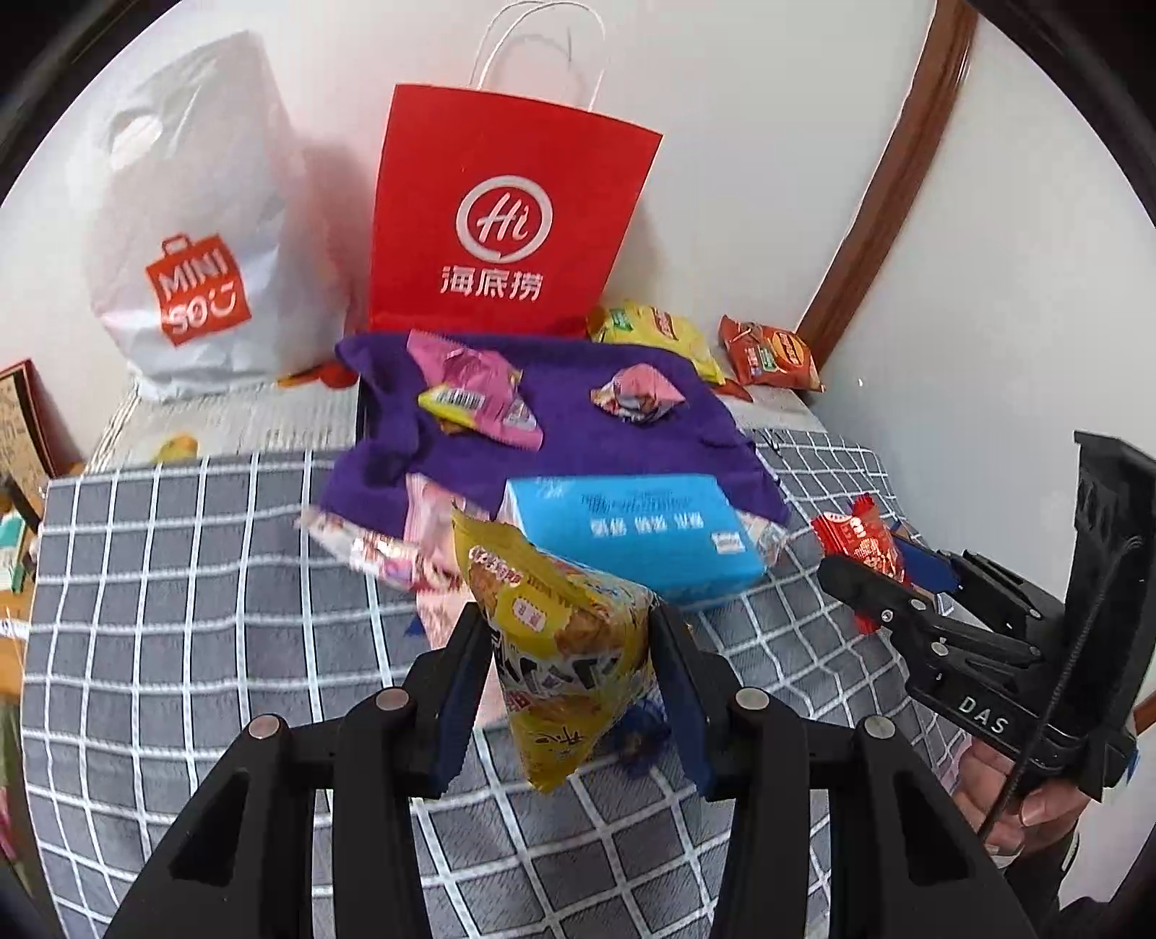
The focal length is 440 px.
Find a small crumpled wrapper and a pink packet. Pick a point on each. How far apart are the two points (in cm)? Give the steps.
Small crumpled wrapper: at (636, 393), depth ≈ 38.3 cm
Pink packet: at (481, 396), depth ≈ 31.5 cm
Gap in the image plane ≈ 12.6 cm
Depth gap = 38.3 − 31.5 = 6.8 cm
Distance = √(gap in the image plane² + depth gap²) = √(12.6² + 6.8²) = 14.3 cm
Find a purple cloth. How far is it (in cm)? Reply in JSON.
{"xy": [579, 440], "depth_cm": 38.2}
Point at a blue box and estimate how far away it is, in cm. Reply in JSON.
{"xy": [636, 535], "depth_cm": 25.2}
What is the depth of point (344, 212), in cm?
34.3
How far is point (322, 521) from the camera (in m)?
0.22
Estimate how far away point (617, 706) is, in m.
0.11
